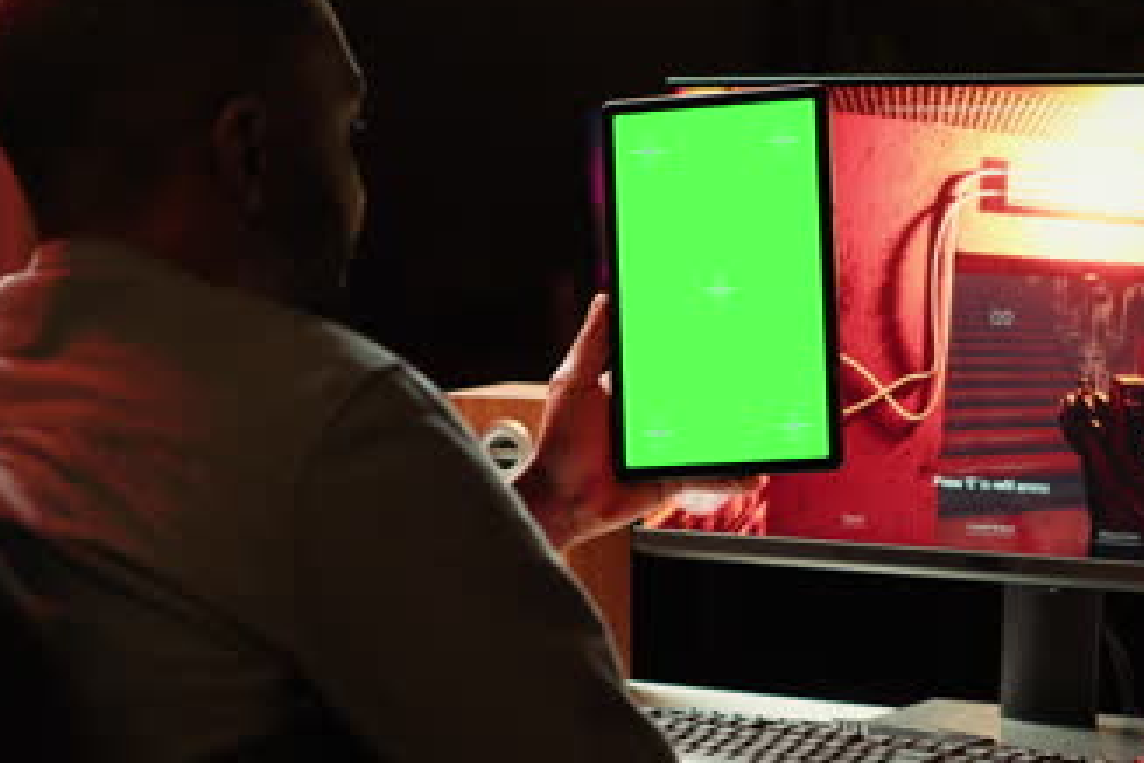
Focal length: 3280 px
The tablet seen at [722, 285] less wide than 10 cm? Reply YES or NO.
NO.
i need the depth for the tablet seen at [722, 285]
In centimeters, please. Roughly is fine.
225 cm.
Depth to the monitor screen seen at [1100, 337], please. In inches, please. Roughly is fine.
88 in.
